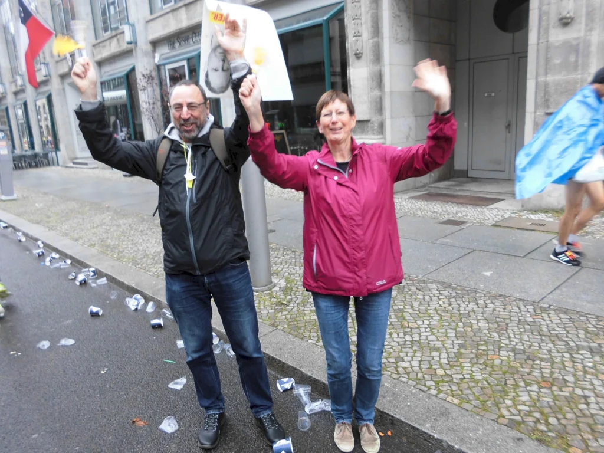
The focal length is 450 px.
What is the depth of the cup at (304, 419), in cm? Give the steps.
Opposite edges: (304, 411), (304, 431)
True span ≈ 10.4 cm
Apparent span = 431 − 411 = 20 px
Depth = focal length × true span ÷ apparent span = 450 × 10.4 ÷ 20 = 234.0 cm
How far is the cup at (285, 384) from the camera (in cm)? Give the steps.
Opposite edges: (276, 384), (295, 384)
True span ≈ 11.1 cm
Apparent span = 295 − 276 = 19 px
Depth = focal length × true span ÷ apparent span = 450 × 11.1 ÷ 19 = 262.9 cm
